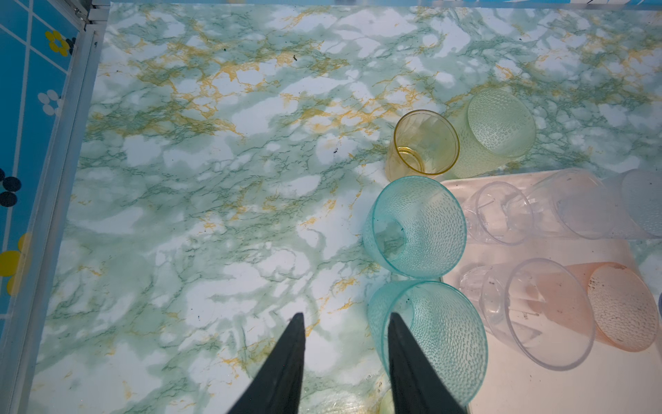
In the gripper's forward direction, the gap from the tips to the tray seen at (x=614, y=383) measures 84 mm.
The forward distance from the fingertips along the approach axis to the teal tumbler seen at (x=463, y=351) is 49 mm.
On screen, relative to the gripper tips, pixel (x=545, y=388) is lower.
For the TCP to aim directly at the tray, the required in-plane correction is 321 mm to the right and 227 mm down.
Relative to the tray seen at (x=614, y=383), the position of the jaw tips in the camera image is higher.
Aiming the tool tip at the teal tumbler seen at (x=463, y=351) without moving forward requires 95 mm to the right and 102 mm down.
